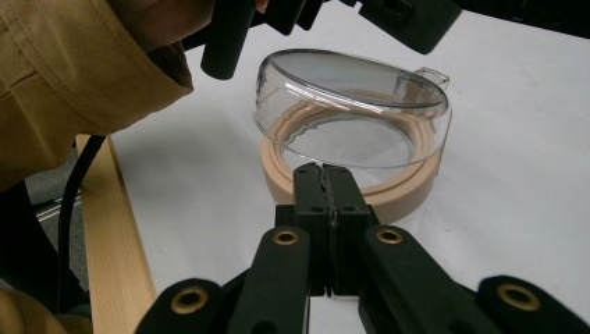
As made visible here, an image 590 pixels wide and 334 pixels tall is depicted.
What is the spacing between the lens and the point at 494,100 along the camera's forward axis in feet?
0.939

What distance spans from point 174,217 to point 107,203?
0.236 feet

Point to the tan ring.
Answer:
(409,195)

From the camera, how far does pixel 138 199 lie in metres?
0.248

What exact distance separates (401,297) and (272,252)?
27 millimetres

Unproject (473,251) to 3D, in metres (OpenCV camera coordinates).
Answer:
(0.111, 0.052, 0.186)

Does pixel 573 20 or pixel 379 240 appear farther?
pixel 573 20

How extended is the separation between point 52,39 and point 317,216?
0.210 metres

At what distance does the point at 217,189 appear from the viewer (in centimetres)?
24.7

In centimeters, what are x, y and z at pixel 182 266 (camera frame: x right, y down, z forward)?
(-7.4, 6.7, 20.1)

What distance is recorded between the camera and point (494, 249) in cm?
18.5

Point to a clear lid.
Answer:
(348,105)

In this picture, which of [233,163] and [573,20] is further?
[573,20]

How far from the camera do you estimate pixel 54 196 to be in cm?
124.8

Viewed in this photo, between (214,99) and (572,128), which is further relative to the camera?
(214,99)

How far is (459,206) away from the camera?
0.689 ft

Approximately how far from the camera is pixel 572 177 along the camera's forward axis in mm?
216

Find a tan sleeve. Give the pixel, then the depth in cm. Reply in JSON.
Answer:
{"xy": [71, 71], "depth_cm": 19.2}

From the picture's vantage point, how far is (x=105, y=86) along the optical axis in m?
0.203

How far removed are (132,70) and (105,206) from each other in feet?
0.404
